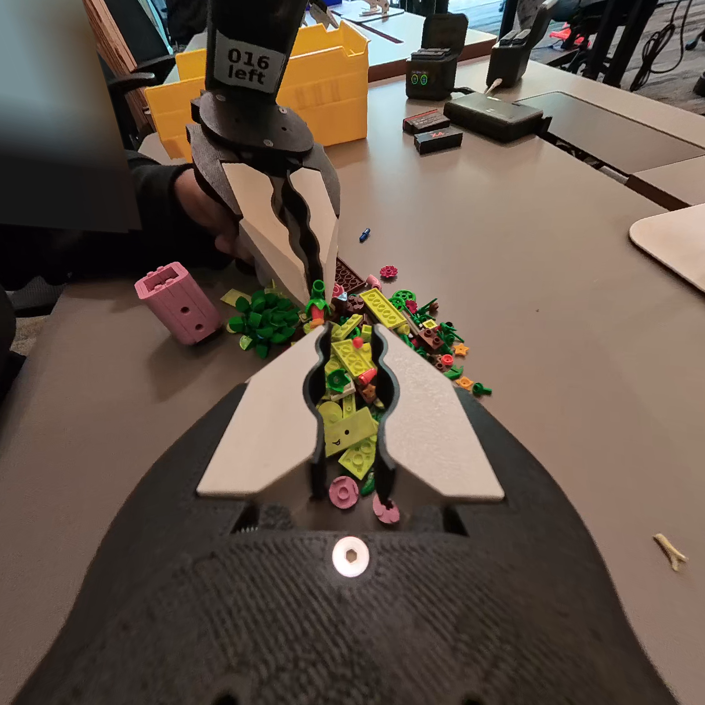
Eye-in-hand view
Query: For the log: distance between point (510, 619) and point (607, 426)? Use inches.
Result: about 6.7 in
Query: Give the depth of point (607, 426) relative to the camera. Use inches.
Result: about 6.5 in
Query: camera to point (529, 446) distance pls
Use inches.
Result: about 6.5 in
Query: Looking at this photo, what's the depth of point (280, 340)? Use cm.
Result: about 21.2 cm
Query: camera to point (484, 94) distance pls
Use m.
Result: about 0.431 m
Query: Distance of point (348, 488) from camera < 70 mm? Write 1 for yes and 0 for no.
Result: 0
